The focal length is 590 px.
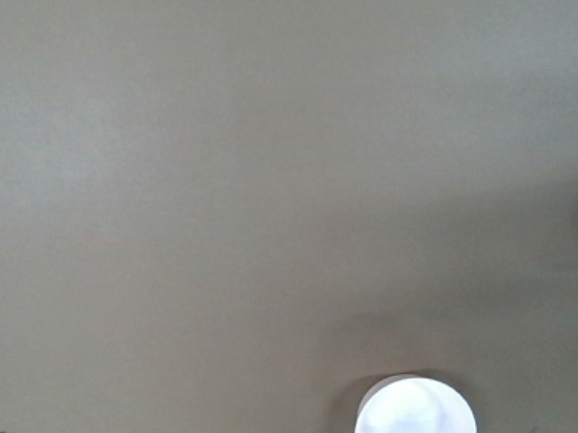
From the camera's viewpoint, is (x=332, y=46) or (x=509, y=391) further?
(x=509, y=391)

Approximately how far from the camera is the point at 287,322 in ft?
1.985

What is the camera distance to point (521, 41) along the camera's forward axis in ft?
1.972

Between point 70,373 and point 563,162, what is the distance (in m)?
0.547

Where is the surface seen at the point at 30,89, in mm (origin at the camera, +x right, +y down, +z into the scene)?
(-259, -128, 566)

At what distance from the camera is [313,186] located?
0.596 metres

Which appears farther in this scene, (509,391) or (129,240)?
(509,391)

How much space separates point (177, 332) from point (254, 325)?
81 mm

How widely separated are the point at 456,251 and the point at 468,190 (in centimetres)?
6.1

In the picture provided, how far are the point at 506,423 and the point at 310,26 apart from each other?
1.492 feet

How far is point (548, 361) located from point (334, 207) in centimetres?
27.5

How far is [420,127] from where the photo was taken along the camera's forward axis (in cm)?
60.0

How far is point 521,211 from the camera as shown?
615 mm

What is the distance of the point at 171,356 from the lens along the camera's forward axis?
598 millimetres

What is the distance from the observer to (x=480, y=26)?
597 mm

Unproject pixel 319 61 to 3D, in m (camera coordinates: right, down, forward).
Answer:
(0.028, -0.151, 0.587)

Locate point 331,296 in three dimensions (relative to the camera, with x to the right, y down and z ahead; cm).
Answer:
(4.2, 8.2, 60.6)

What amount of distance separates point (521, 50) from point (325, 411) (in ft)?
1.341

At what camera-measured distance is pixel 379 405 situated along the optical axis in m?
0.607

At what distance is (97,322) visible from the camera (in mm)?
589
